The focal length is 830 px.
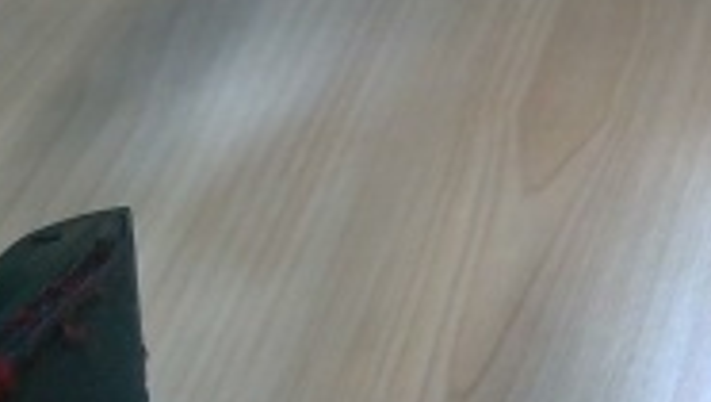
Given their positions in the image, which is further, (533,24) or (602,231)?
(533,24)

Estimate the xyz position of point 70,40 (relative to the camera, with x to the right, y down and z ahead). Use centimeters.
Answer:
(-8.4, -4.7, 25.0)

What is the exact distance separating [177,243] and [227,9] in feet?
0.252

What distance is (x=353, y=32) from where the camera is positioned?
244mm

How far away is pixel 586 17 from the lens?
24.1cm

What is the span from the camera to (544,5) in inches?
9.59

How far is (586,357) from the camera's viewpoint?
7.63 inches

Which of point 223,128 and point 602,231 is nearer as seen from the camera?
point 602,231

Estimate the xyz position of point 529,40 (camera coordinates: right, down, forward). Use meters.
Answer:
(0.050, -0.046, 0.238)

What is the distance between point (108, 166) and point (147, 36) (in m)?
0.044

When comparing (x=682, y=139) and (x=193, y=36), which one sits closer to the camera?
(x=682, y=139)

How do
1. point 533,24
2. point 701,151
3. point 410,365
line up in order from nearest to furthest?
1. point 410,365
2. point 701,151
3. point 533,24

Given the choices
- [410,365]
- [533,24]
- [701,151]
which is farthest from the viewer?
[533,24]

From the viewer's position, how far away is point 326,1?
0.250 meters

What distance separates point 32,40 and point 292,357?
0.128 m

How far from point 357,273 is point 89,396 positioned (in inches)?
5.14

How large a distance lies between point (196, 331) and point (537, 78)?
0.377 ft

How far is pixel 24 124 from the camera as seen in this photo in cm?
23.7

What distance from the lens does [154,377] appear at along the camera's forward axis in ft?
0.655

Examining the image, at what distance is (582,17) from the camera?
0.241m

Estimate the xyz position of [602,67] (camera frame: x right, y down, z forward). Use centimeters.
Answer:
(6.9, -3.8, 23.2)

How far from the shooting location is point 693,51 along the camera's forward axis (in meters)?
0.232

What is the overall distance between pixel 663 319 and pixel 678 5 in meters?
0.098
